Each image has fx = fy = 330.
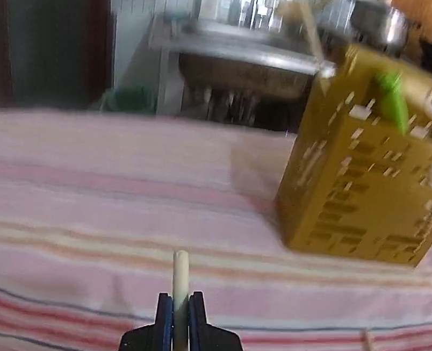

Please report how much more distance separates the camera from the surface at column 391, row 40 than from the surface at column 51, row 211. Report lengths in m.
approximately 0.81 metres
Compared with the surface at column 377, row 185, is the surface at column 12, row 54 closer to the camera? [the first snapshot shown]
nope
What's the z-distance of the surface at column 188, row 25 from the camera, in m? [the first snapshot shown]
approximately 1.13 metres
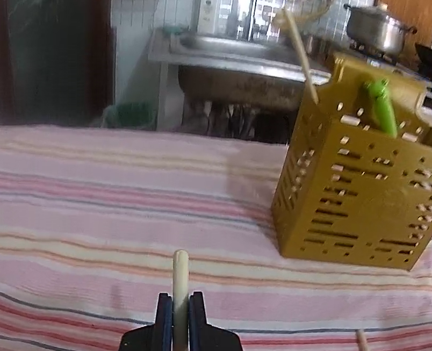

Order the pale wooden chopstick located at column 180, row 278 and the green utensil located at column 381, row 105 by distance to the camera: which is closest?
the pale wooden chopstick
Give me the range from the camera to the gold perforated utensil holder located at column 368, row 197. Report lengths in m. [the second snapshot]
approximately 0.24 metres
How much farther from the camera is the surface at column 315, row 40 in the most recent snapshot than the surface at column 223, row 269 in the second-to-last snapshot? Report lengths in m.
1.11 metres
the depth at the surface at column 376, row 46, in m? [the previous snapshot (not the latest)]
approximately 1.09 metres
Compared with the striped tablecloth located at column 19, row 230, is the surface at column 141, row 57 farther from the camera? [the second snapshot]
yep
